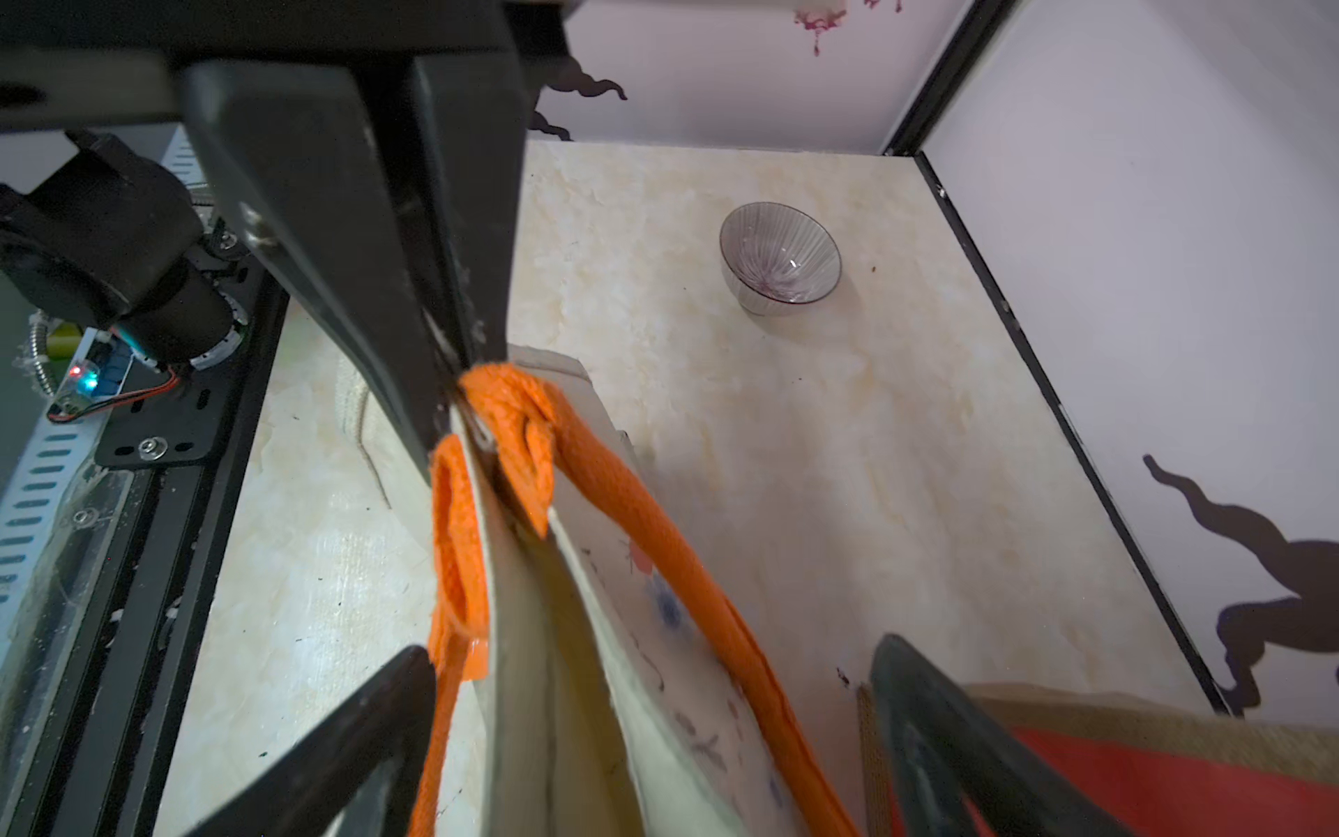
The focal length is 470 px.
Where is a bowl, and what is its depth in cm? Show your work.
Position in the image: (778, 251)
Endpoints: (725, 265), (837, 247)
Apparent size = √((837 - 725)² + (265 - 247)²) = 113 px
Actual size ≈ 10.5 cm
Distance from the camera = focal length · actual size / apparent size = 470 · 10.5 / 113 = 43.7 cm
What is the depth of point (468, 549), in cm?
9.6
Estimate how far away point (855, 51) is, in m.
0.567
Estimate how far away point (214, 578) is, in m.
0.310
